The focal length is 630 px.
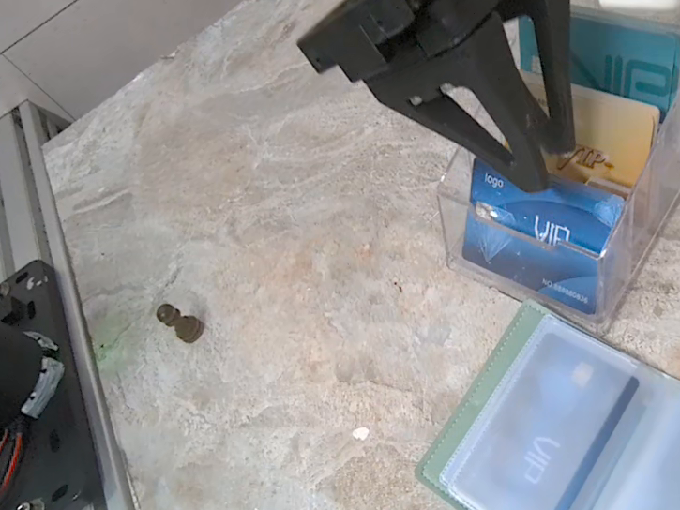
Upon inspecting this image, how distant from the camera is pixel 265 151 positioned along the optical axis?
502 mm

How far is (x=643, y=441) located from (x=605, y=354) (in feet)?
0.144

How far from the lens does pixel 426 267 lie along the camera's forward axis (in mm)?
375

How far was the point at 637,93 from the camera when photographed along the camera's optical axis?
0.972 feet

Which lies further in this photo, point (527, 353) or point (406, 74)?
point (527, 353)

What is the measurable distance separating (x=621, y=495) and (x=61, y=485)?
1.047 ft

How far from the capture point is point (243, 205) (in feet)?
1.582

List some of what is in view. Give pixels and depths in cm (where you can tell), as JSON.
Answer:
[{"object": "light blue credit card", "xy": [550, 458], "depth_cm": 26.9}, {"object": "acrylic stand", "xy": [667, 174]}]

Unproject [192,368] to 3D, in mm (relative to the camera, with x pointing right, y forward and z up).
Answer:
(-83, 427, -68)

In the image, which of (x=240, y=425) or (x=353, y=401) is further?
(x=240, y=425)

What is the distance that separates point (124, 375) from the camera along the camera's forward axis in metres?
0.453

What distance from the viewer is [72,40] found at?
67.7cm

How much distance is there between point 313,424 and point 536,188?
0.576 feet

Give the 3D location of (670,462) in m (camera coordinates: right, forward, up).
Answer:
(0.141, 0.242, -0.085)

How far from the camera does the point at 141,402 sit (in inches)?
17.05

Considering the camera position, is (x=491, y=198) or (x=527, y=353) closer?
(x=527, y=353)

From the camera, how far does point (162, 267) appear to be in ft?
1.606

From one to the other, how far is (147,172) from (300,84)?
0.133 meters
